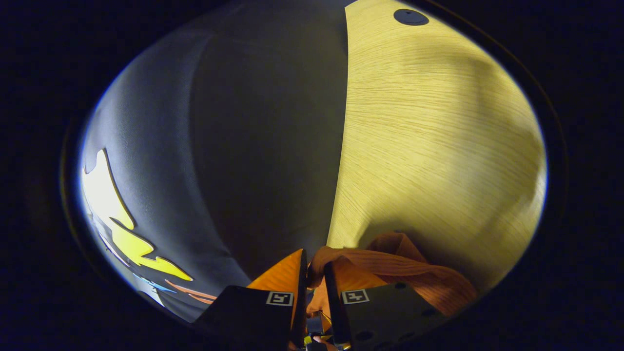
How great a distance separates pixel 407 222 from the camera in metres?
0.13

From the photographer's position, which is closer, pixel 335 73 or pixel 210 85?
pixel 210 85

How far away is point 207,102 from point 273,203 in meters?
0.17

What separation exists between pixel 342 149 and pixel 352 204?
9.3 cm

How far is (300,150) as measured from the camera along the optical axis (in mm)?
197

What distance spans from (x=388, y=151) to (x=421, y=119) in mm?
55

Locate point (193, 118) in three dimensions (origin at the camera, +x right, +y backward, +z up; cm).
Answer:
(-12.2, -11.5, 7.1)

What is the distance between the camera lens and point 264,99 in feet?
0.48

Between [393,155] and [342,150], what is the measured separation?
10.2cm

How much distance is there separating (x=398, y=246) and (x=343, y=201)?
0.13 meters

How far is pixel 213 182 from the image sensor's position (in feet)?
0.50

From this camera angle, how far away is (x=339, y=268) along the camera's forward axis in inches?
3.85

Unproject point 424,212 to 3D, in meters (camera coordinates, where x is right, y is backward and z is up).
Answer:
(0.097, -0.109, -0.032)

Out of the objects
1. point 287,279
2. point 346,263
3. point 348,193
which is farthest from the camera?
point 348,193

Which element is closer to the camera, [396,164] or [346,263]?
[346,263]

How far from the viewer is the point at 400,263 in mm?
95

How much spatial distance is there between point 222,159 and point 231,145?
20mm

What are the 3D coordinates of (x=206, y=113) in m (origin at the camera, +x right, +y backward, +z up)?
(-0.110, -0.122, 0.078)

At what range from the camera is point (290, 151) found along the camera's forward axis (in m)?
0.19

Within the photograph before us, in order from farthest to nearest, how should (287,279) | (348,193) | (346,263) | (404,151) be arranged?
(348,193), (404,151), (346,263), (287,279)

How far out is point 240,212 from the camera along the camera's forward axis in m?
0.18

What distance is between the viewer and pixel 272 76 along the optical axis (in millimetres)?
136

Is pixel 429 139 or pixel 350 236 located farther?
pixel 350 236
